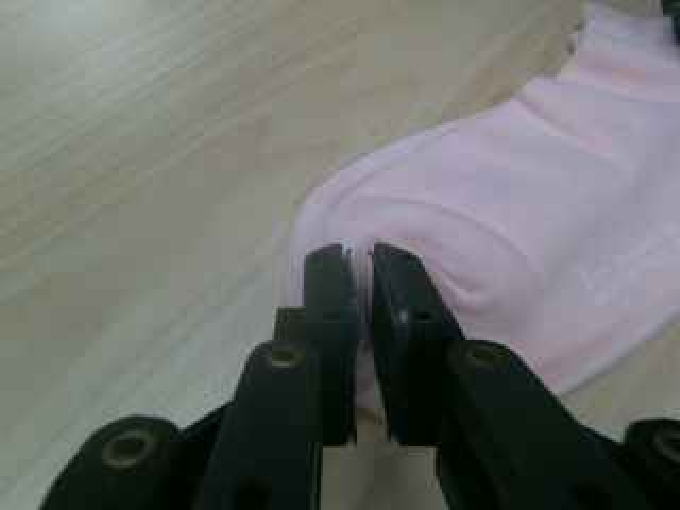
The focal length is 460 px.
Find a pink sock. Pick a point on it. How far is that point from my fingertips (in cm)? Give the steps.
Where the fingertips would meet: at (355, 263), depth: about 11.2 cm
Pink sock: at (572, 205), depth: about 11.7 cm
Forward = object depth - fingertip depth = 11.7 - 11.2 = 0.5 cm
Right of the fingertips: about 5.6 cm
Down from the fingertips: about -1.5 cm
Total distance = sqrt(forward^2 + right^2 + down^2) = sqrt(0.5^2 + 5.6^2 + (-1.5)^2) = 5.8 cm
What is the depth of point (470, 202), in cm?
11.7
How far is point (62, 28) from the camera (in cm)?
15.5
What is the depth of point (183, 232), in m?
0.129
